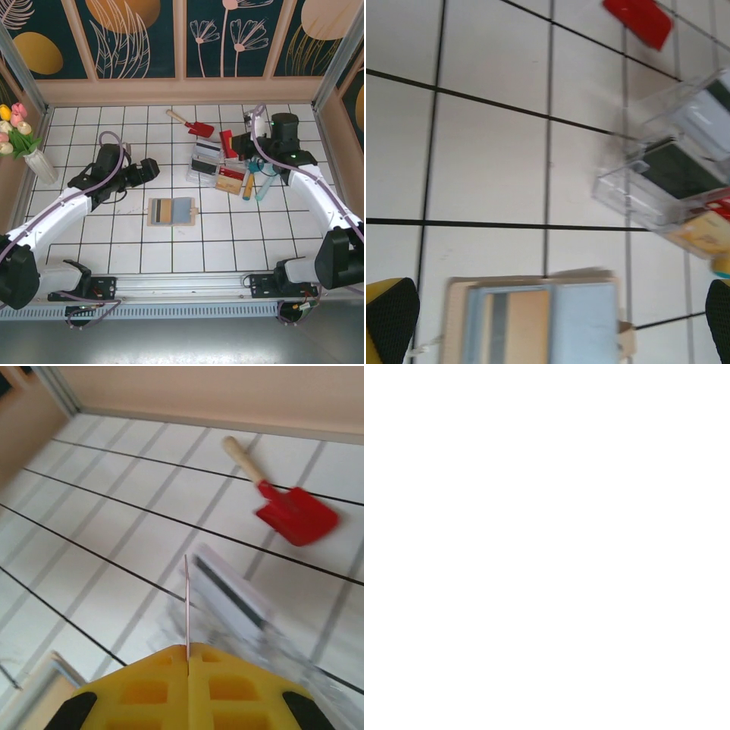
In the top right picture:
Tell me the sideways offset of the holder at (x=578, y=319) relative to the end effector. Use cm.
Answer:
Right by 1.5 cm
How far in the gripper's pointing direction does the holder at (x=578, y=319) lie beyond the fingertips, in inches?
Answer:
4.2 in
